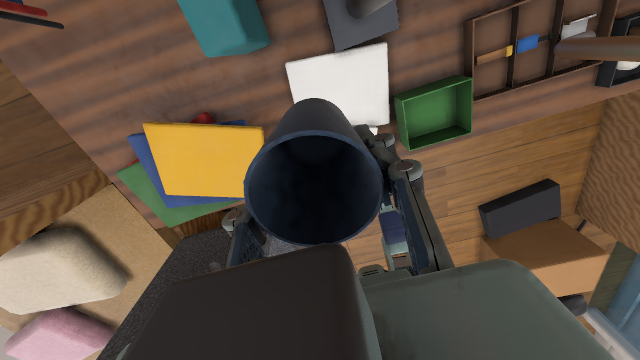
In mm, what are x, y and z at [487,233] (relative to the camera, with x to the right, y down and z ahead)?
(1216, 389, 1660)

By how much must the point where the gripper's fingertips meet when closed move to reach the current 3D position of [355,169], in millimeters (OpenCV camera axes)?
(24, 5, -16)

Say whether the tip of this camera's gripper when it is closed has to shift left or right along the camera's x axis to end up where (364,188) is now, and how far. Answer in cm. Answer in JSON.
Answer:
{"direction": "right", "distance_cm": 2.6}

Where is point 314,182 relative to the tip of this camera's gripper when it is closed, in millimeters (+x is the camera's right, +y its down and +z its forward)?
(-4, 14, 8)

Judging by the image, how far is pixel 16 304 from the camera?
1.104m

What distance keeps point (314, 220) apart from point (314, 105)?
74 millimetres

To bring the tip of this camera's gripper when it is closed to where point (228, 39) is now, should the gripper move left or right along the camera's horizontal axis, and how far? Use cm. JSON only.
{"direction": "left", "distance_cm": 11.2}

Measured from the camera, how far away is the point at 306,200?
0.524 ft

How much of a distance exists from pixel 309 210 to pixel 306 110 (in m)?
0.063

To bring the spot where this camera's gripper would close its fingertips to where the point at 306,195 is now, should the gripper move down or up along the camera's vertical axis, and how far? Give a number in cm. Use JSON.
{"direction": "down", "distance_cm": 2.4}

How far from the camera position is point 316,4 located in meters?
0.408

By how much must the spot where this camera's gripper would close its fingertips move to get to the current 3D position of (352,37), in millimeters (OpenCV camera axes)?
(59, -246, 243)

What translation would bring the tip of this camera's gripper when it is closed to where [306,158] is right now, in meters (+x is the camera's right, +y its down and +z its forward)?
(-0.012, -0.006, 0.027)

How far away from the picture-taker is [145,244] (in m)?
1.098

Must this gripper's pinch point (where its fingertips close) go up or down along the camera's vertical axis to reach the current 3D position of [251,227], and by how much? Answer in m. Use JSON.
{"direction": "down", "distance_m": 0.038}

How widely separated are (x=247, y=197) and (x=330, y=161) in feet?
0.339

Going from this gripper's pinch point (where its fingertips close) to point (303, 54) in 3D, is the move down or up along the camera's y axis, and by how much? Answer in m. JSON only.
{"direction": "up", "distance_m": 0.232}

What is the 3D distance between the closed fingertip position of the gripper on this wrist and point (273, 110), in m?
0.370

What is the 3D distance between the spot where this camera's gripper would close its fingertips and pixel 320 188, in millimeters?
19

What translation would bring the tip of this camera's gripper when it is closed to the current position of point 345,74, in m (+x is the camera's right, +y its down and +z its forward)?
(0.051, -0.198, 0.284)
